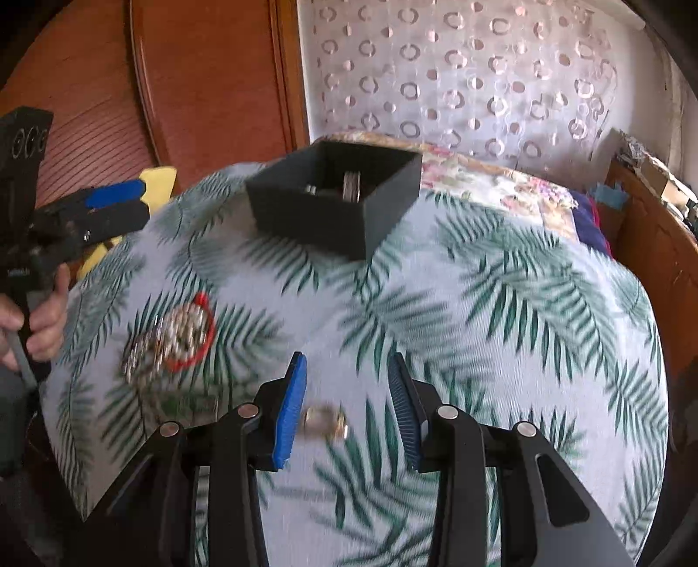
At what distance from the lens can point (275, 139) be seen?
115.0 cm

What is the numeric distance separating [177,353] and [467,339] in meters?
0.200

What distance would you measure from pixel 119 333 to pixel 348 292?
0.711 ft

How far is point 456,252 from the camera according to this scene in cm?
21.8

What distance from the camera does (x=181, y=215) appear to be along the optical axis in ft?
1.032

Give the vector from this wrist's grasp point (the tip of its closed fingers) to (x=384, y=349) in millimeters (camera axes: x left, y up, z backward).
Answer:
(-21, 3, -33)

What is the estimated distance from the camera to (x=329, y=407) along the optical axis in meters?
0.139

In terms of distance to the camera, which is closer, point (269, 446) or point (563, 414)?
point (269, 446)

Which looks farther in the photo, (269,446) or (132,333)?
(132,333)

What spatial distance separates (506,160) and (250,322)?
6.880 feet

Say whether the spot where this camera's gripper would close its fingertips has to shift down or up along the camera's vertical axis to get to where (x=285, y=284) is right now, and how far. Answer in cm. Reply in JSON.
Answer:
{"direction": "up", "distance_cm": 4.4}

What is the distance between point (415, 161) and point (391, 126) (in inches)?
78.16

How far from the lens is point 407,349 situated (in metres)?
0.161

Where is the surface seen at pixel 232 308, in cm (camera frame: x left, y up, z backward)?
(8.8, -1.1, -19.2)

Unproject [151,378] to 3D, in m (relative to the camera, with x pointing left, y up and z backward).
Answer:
(0.143, -0.062, -0.150)

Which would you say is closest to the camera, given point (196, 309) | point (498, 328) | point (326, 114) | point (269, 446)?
point (269, 446)

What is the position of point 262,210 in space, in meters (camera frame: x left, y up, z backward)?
(0.081, 0.078, -0.235)

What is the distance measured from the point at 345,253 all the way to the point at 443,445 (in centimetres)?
17.2

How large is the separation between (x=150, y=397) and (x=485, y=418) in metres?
0.218

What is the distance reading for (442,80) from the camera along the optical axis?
1348 millimetres

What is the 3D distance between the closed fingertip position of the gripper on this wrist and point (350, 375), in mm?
25

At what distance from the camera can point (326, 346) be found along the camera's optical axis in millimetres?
166

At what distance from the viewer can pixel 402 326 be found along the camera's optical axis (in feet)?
0.564

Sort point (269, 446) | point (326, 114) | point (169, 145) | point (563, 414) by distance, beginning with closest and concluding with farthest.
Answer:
1. point (269, 446)
2. point (563, 414)
3. point (169, 145)
4. point (326, 114)

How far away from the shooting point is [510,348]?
0.500ft

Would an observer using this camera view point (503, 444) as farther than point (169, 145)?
No

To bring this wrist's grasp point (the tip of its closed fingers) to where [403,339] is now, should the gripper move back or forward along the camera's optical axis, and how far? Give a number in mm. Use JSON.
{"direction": "forward", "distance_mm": 36}
